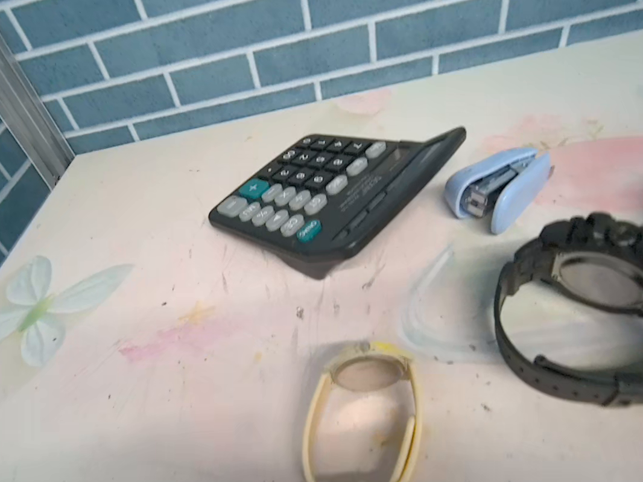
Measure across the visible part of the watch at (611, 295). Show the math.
Real span ≈ 7.0 cm
Opposite edges: (607, 214), (617, 404)
Apparent span = sqrt((617 - 607)^2 + (404 - 214)^2) = 190 px
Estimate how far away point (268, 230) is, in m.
0.25
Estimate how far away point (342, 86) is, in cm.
42.4
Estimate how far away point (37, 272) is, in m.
0.30
